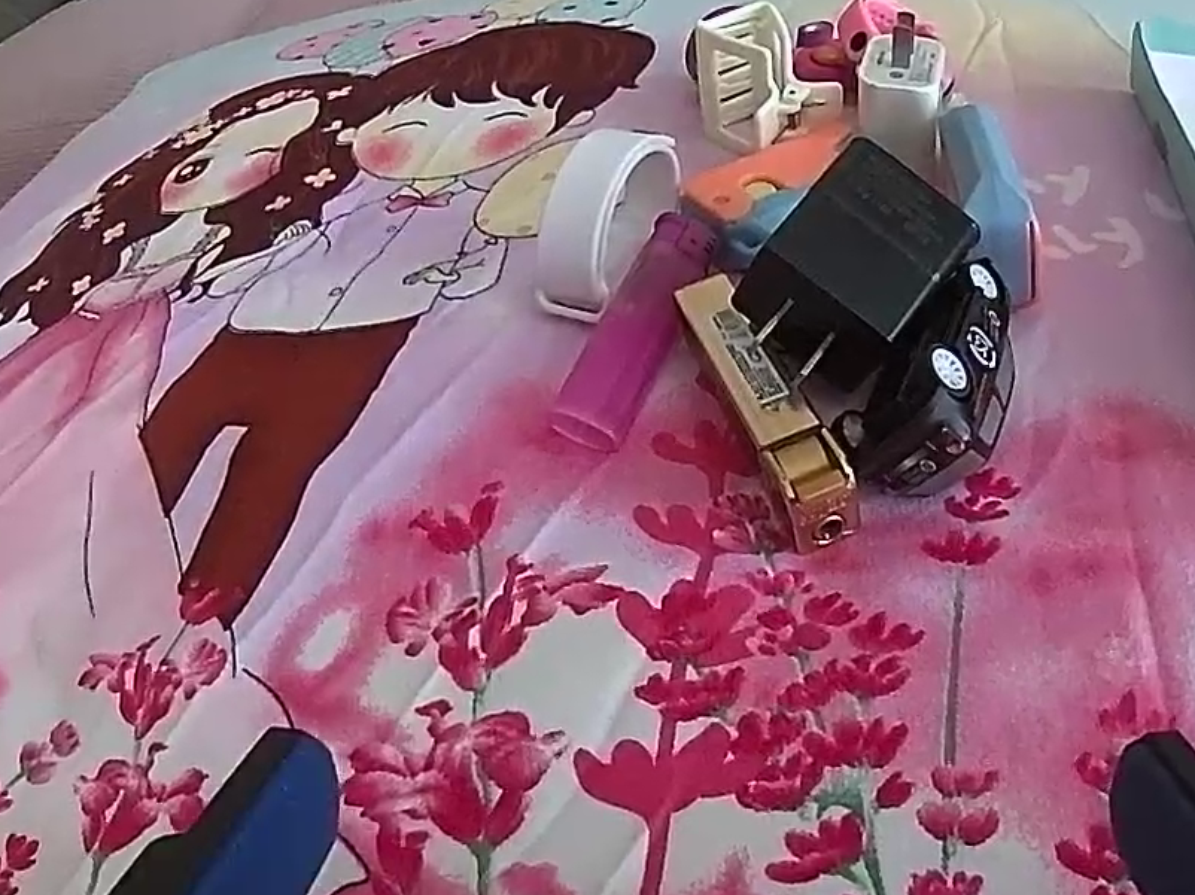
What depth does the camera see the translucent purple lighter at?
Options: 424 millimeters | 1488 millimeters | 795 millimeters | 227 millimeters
227 millimeters

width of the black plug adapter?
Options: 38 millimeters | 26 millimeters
38 millimeters

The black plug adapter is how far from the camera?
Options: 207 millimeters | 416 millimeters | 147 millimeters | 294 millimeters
207 millimeters

